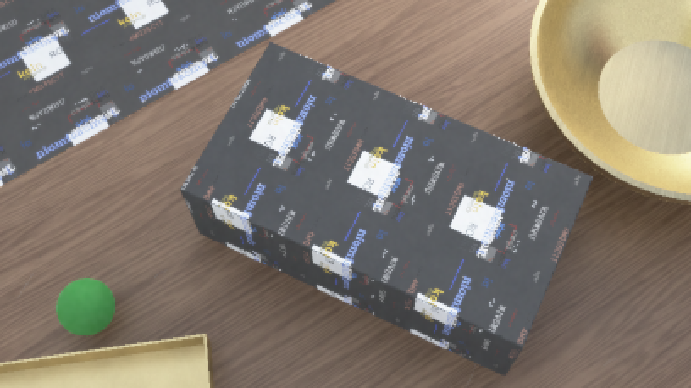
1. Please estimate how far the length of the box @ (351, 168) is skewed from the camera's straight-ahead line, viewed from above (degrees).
61
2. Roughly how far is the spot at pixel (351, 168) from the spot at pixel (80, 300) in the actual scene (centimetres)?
20
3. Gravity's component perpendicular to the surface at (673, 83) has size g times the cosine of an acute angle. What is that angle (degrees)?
0
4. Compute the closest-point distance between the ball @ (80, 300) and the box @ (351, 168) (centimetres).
7
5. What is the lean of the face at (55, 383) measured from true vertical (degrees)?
90
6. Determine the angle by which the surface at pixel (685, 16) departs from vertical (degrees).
58
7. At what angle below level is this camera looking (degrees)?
67
